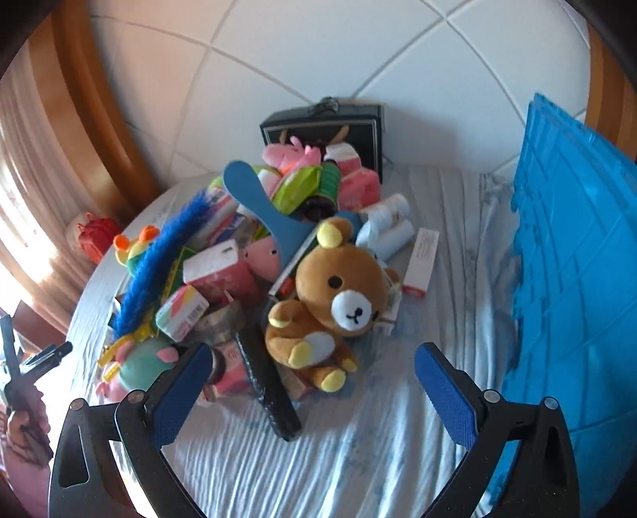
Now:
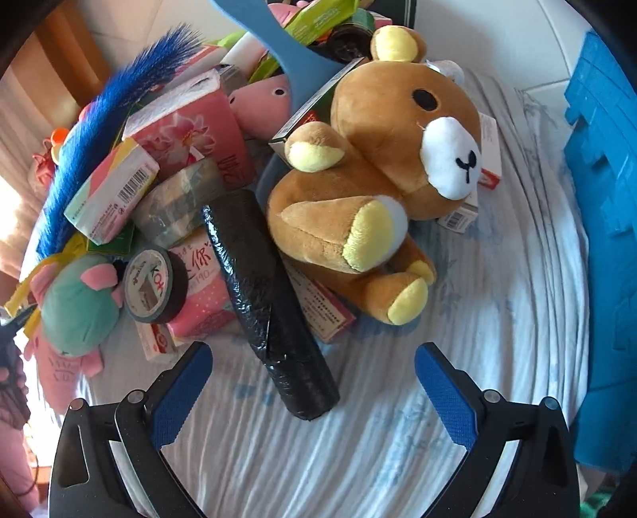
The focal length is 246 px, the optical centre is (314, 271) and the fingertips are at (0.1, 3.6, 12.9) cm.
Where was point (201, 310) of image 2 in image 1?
[232, 379]
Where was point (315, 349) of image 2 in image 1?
[289, 403]
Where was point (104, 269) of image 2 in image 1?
[172, 351]
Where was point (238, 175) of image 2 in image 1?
[252, 301]
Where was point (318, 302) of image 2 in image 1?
[294, 378]
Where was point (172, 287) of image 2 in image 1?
[217, 368]
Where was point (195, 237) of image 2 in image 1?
[230, 342]
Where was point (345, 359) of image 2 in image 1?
[308, 410]
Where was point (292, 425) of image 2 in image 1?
[278, 444]
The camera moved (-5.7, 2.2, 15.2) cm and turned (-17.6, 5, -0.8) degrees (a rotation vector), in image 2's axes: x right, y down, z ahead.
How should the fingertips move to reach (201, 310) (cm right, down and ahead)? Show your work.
Match in image 1: (232, 379)
Lens distortion: too large to triangulate
Estimated depth ≈ 15.0 cm
Right of the camera ≈ -7.5 cm
Down from the camera ≈ 2.6 cm
Offset = (right, down, depth) − fingertips = (-7.5, 2.6, 15.0) − (0.1, 3.6, 12.9) = (-7.6, -1.0, 2.1) cm
Is that point where the fingertips would close? no
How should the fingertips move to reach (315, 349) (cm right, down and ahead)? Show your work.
Match in image 1: (289, 403)
Lens distortion: too large to triangulate
Estimated depth ≈ 14.1 cm
Right of the camera = (x − centre x) × depth ÷ focal length = (315 − 314) × 14.1 ÷ 246 = 0.1 cm
Down from the camera = (y − centre y) × depth ÷ focal length = (349 − 271) × 14.1 ÷ 246 = 4.5 cm
Offset = (right, down, depth) − fingertips = (0.1, 4.5, 14.1) − (0.1, 3.6, 12.9) = (0.0, 0.9, 1.2) cm
Is that point where the fingertips would close? maybe
